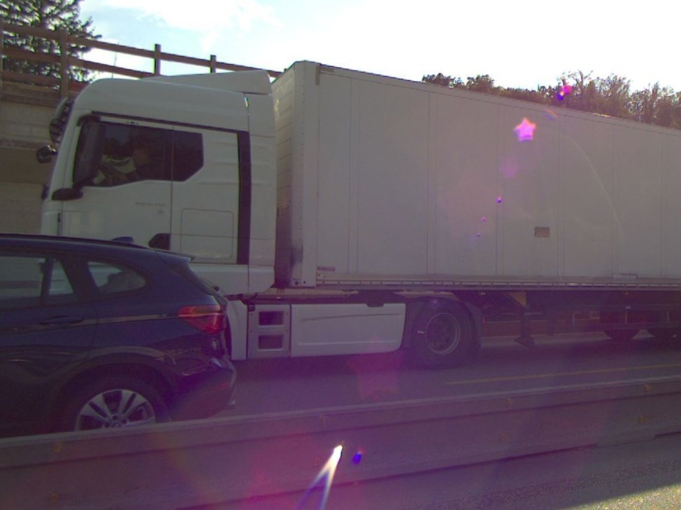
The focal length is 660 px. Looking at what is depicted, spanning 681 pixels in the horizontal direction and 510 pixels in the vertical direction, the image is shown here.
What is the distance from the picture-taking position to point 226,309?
17.3 feet

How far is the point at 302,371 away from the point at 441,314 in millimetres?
2204

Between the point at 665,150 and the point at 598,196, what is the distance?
1.84 meters

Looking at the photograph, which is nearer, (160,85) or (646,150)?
(160,85)

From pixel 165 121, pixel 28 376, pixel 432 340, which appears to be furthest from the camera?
pixel 432 340

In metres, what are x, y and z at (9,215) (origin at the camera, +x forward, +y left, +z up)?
(14.77, 6.57, 0.75)

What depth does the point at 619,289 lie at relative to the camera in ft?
38.0

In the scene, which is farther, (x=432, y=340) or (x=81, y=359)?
(x=432, y=340)

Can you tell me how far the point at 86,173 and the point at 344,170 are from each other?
3.03 meters

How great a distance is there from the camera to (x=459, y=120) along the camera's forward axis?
9.65m

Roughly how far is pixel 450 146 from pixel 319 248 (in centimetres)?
249

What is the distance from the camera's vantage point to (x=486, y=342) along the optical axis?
40.0 ft

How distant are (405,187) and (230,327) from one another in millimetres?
4660

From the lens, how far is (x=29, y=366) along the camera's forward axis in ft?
15.4

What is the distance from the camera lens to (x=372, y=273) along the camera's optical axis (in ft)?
30.3

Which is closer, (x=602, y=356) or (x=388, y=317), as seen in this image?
(x=388, y=317)

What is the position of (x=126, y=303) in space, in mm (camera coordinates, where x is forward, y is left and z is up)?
(4991, 1476, -334)

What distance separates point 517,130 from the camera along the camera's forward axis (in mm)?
10035

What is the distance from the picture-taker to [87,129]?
7823 millimetres

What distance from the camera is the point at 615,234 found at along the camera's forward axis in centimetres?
1081

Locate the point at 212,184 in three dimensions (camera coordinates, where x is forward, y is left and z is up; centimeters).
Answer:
(845, 151, 83)

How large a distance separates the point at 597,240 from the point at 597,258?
29 cm

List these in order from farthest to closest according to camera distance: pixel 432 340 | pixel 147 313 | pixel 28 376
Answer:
pixel 432 340
pixel 147 313
pixel 28 376
